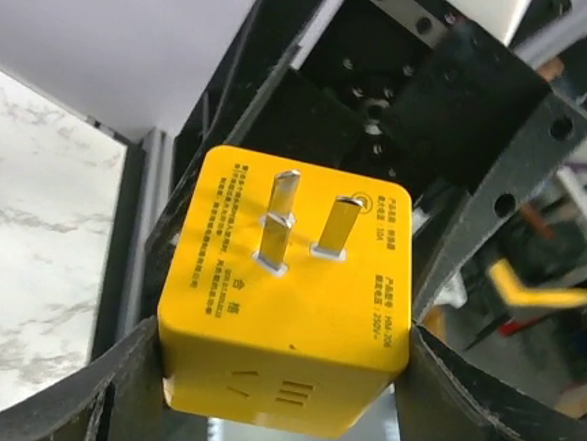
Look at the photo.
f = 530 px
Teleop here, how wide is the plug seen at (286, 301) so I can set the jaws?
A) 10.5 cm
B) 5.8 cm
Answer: B
